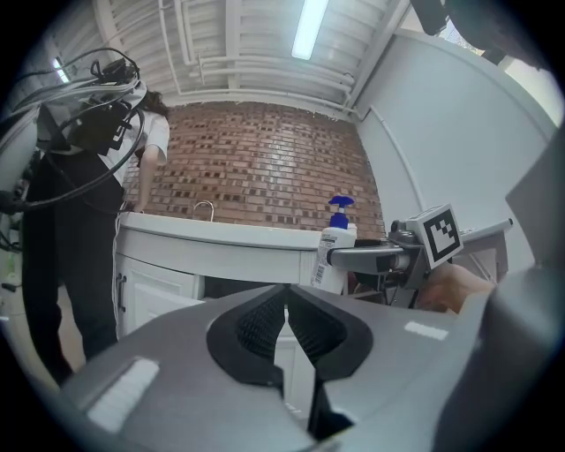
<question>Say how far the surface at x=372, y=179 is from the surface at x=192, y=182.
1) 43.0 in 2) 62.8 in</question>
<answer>2) 62.8 in</answer>
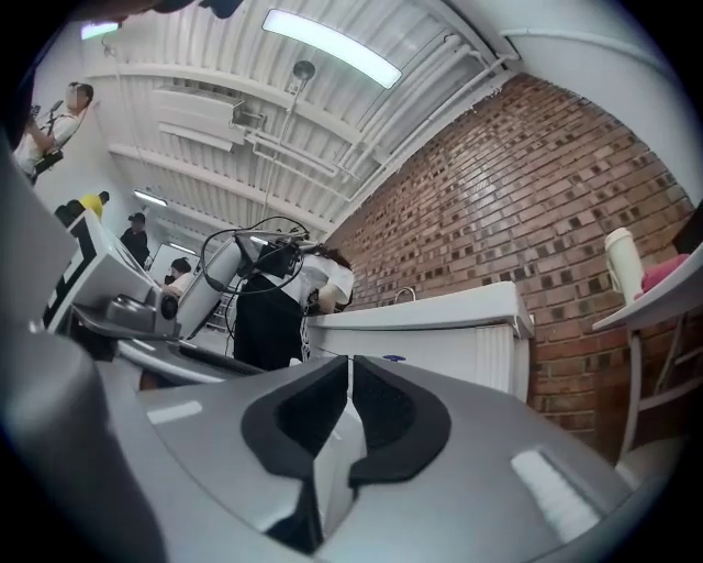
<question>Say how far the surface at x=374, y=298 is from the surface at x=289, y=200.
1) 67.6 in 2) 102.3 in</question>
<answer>2) 102.3 in</answer>
